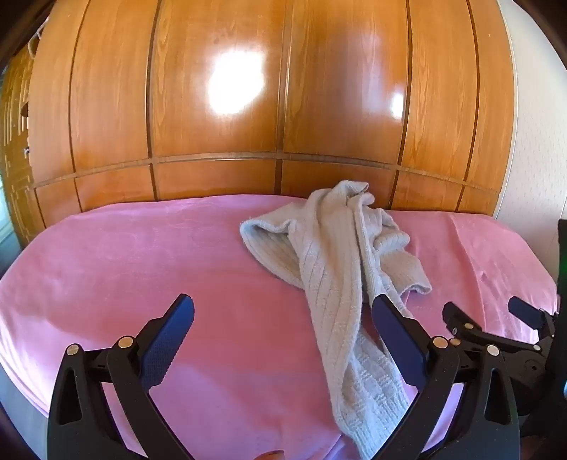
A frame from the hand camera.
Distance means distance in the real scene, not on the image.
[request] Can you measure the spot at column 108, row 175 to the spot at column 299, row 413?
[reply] 750 millimetres
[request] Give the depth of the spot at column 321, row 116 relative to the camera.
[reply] 496 millimetres
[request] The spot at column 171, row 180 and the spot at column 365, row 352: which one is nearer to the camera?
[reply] the spot at column 365, row 352
